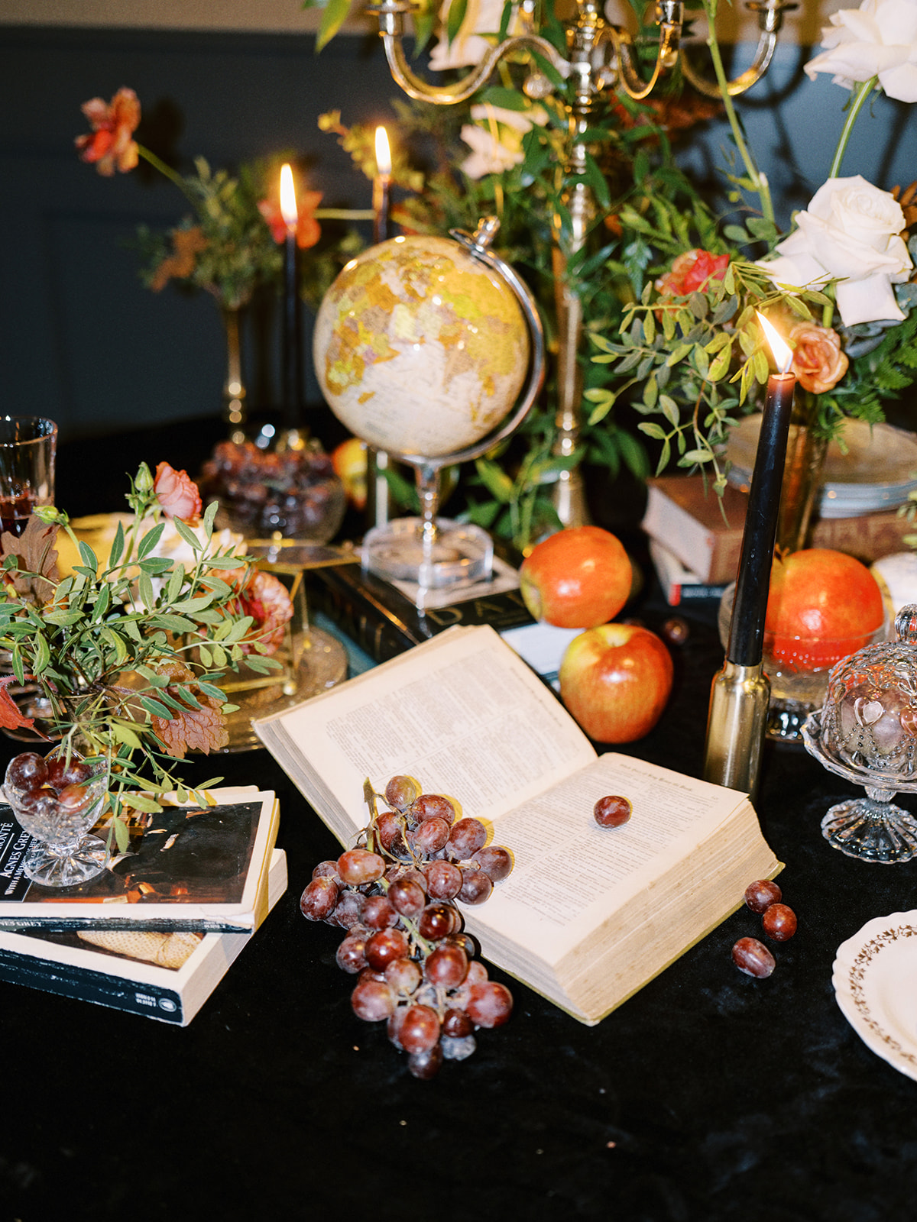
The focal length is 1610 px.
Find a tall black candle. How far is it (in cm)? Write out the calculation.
Location: (763, 512)
Edges: (743, 664), (776, 331)
Size in the image = sqrt((776 - 743)**2 + (664 - 331)**2) = 335 px
Actual size ~ 18.4 cm
Distance from the camera = focal length * actual size / size in the image = 1610 * 18.4 / 335 = 88.4 cm
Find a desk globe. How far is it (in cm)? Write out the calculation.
Location: (431, 379)
Edges: (427, 588), (431, 240)
Size in the image = sqrt((431 - 427)**2 + (588 - 240)**2) = 348 px
Actual size ~ 23.9 cm
Distance from the camera = focal length * actual size / size in the image = 1610 * 23.9 / 348 = 110.6 cm
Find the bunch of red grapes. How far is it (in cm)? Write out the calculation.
Location: (415, 922)
Edges: (395, 776), (432, 1077)
Size in the image = sqrt((432 - 395)**2 + (1077 - 776)**2) = 303 px
Actual size ~ 15.4 cm
Distance from the camera = focal length * actual size / size in the image = 1610 * 15.4 / 303 = 81.8 cm
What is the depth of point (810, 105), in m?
1.52
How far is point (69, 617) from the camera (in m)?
0.84
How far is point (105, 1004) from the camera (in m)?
0.82
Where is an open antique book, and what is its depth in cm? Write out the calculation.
Location: (535, 810)
Edges: (333, 690), (711, 928)
Size in the image = sqrt((711 - 333)**2 + (928 - 690)**2) = 447 px
Actual size ~ 25.4 cm
Distance from the camera = focal length * actual size / size in the image = 1610 * 25.4 / 447 = 91.5 cm
